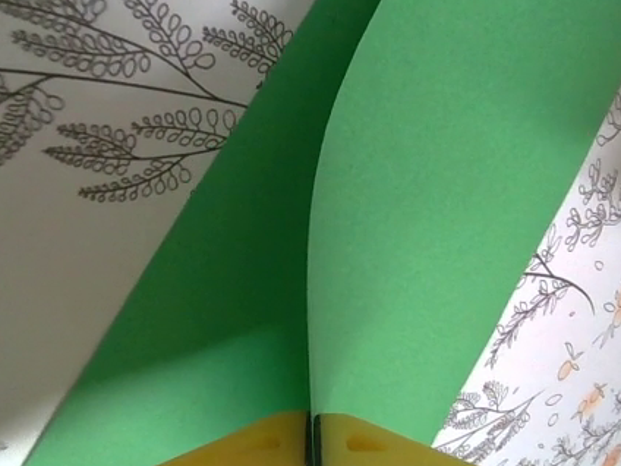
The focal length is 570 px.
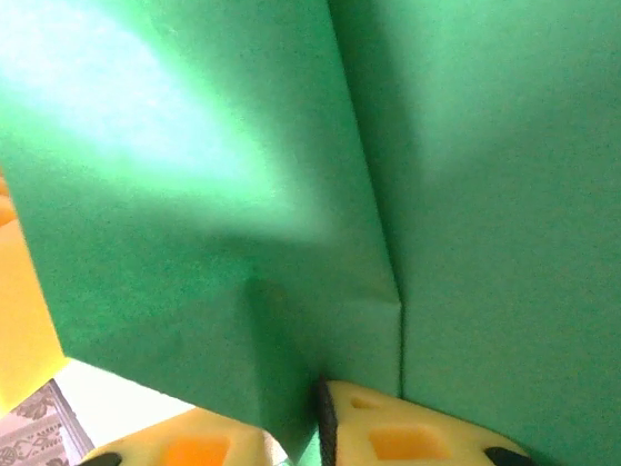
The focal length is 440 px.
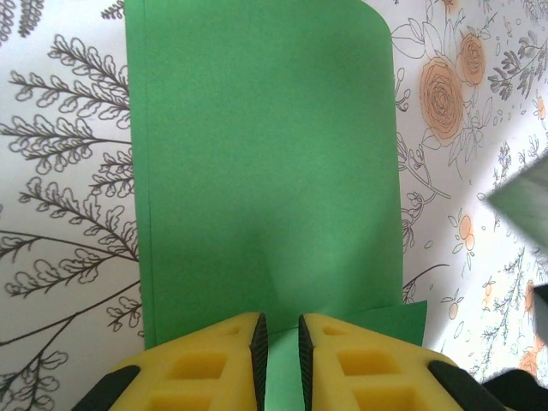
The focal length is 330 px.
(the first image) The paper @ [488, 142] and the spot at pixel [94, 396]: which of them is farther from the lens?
paper @ [488, 142]
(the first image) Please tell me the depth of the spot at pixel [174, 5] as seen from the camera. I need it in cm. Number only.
8.5
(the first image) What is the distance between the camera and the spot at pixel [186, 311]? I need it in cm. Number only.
10.1
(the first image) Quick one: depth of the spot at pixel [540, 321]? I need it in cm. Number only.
19.0
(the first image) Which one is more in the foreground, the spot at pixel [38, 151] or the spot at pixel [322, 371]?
spot at pixel [38, 151]
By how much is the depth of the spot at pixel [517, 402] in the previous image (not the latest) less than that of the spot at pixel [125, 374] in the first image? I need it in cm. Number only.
3.5
